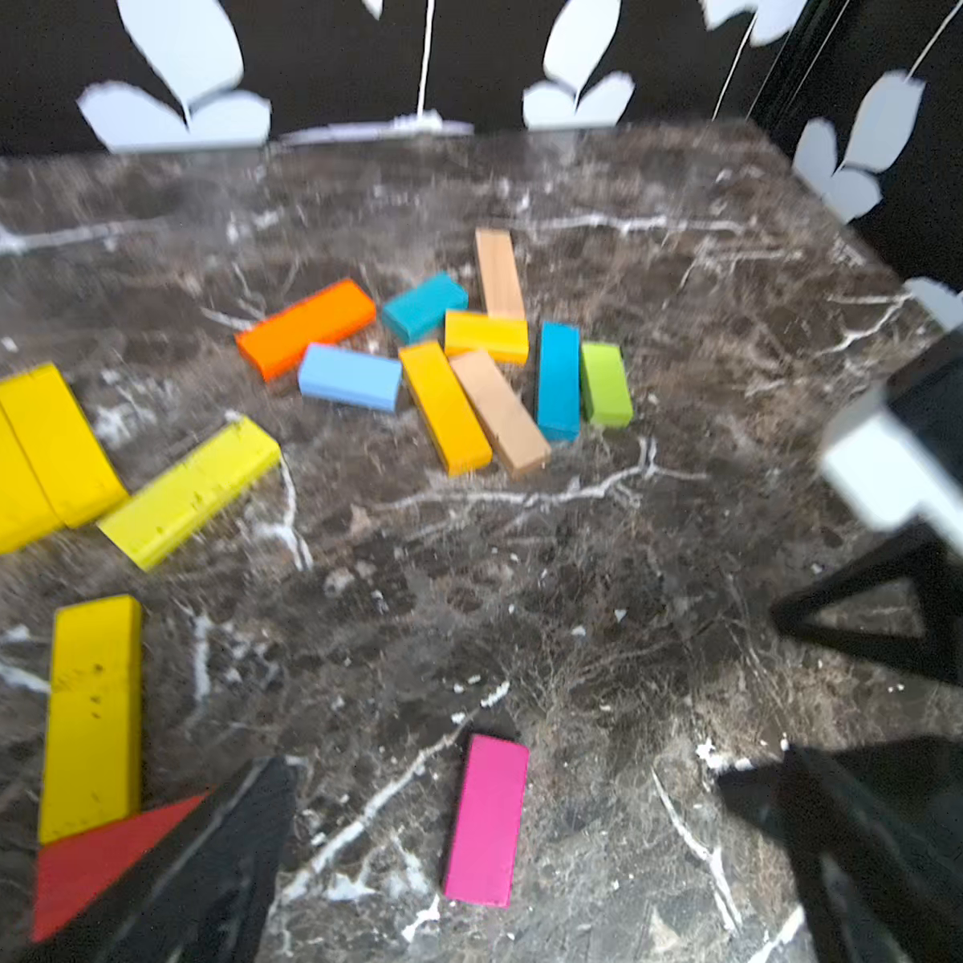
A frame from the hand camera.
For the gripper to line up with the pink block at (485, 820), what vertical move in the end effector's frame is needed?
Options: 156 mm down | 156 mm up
156 mm down
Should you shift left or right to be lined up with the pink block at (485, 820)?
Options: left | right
left
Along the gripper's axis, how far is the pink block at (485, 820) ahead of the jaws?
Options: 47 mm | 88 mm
88 mm
